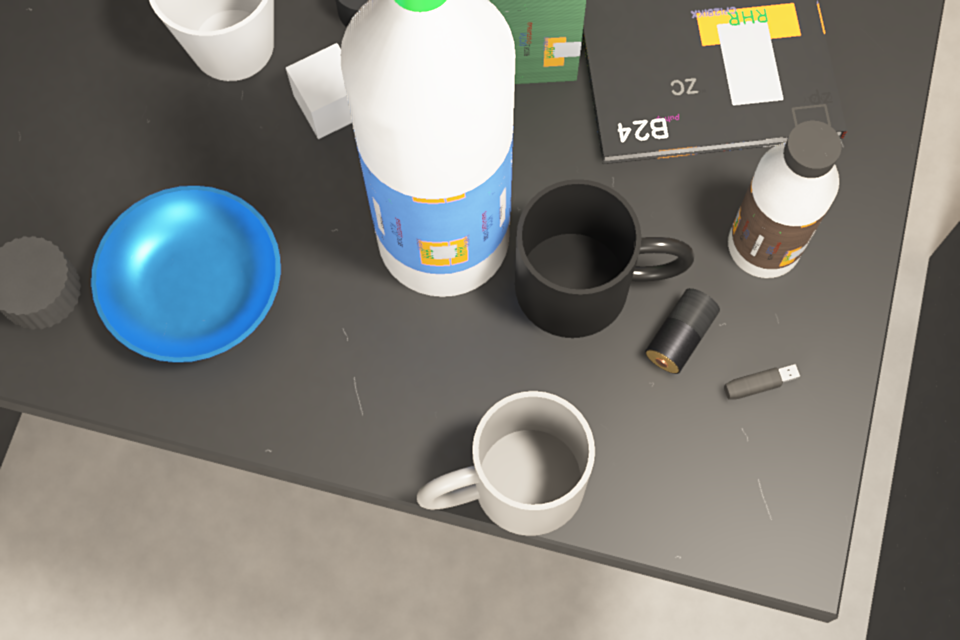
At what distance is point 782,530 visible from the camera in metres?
0.826

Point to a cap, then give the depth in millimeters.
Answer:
(36, 283), 853 millimeters

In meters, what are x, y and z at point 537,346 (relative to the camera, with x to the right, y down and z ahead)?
(0.037, 0.017, 0.867)

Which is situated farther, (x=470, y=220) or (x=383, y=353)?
(x=383, y=353)

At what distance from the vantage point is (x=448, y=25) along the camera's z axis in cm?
62.3

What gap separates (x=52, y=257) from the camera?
0.859 m

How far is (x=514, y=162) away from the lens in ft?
2.987

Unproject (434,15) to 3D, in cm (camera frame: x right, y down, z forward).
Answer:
(-2.1, -14.0, 61.3)

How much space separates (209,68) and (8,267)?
7.49 inches

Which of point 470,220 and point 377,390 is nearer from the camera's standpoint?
point 470,220

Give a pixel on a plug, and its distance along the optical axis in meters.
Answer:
(759,382), 0.845 meters

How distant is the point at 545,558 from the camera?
154.3 cm

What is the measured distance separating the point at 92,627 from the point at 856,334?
1007 mm

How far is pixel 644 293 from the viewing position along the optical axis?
87.8cm

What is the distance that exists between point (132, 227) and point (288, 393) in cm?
15.2

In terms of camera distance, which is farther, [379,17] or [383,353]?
[383,353]

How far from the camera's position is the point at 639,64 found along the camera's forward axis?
921 millimetres

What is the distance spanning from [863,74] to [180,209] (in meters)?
0.477

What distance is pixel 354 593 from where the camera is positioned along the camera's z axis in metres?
1.532
